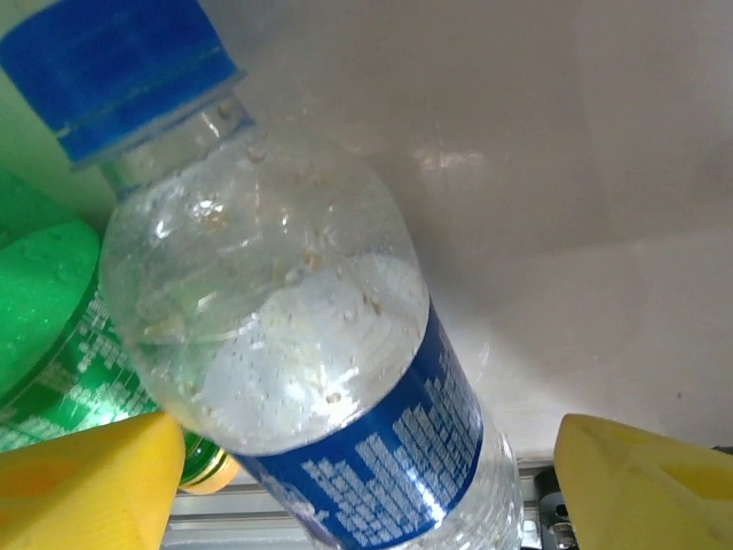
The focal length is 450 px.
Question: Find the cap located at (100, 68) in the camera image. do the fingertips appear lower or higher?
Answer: lower

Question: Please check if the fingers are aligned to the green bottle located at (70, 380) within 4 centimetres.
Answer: nope

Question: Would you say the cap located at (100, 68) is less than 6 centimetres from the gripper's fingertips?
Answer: nope

